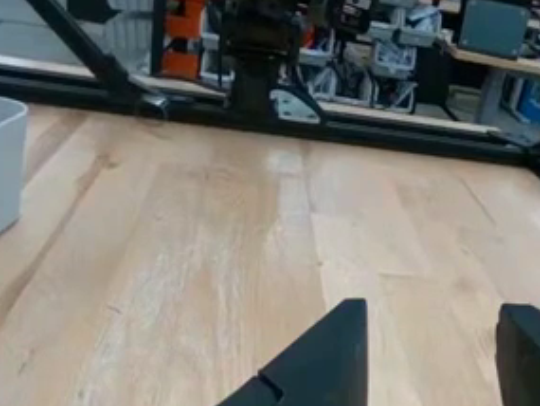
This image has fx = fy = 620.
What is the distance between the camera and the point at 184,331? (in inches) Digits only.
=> 14.7
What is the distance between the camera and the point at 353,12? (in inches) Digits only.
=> 21.9
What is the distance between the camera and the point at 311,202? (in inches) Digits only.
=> 22.3
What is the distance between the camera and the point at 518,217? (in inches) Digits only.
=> 23.4
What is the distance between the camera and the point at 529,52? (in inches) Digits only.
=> 89.4
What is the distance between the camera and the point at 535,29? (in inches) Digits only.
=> 98.2
